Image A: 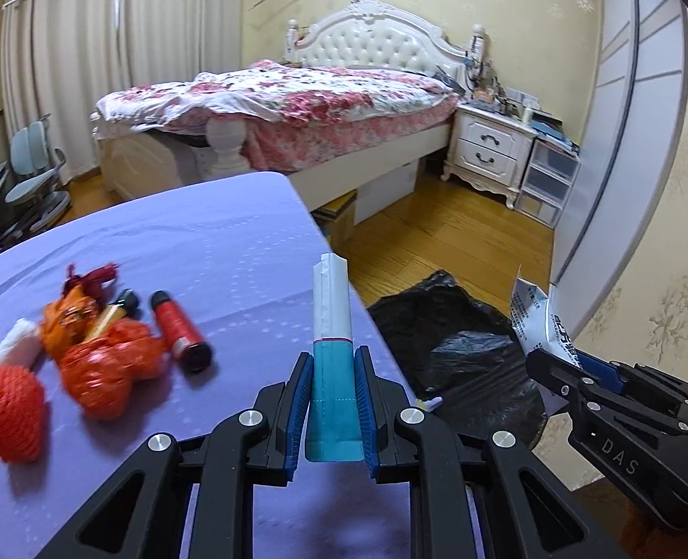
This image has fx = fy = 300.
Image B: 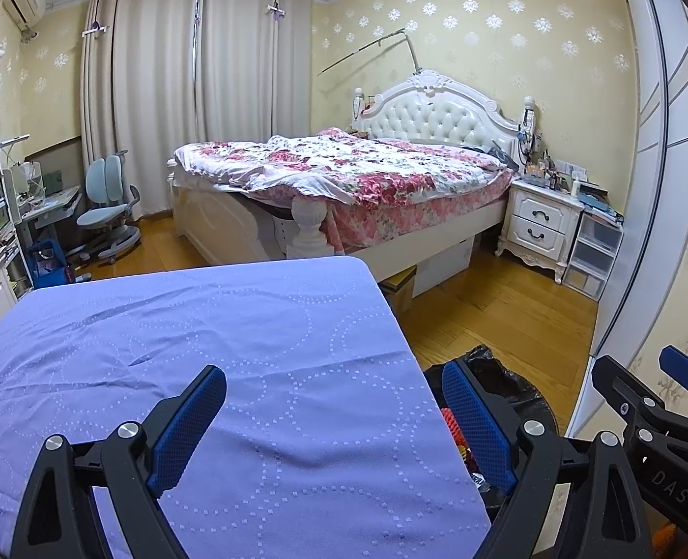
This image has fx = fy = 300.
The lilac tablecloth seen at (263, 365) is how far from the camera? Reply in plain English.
The camera is separated from the lilac tablecloth seen at (263, 365) by 30.5 cm.
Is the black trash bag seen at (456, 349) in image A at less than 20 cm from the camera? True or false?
false
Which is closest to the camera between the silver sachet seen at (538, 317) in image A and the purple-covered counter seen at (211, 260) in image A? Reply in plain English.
Of the silver sachet seen at (538, 317) in image A and the purple-covered counter seen at (211, 260) in image A, the shallower in depth is the silver sachet.
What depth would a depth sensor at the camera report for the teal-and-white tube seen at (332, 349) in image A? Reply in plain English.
From the lens, the teal-and-white tube seen at (332, 349) in image A is about 11.9 cm away.
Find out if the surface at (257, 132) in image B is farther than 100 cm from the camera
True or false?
true
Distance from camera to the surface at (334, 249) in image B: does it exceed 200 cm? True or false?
false
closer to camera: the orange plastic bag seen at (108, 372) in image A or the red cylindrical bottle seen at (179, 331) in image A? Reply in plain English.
Depth-wise, of the orange plastic bag seen at (108, 372) in image A and the red cylindrical bottle seen at (179, 331) in image A, the nearer is the orange plastic bag.
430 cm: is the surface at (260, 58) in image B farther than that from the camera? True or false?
false
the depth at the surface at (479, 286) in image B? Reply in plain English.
The surface at (479, 286) in image B lies at roughly 159.6 cm from the camera.
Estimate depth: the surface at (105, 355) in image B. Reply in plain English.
Measured from the camera, the surface at (105, 355) in image B is 28.8 cm away.
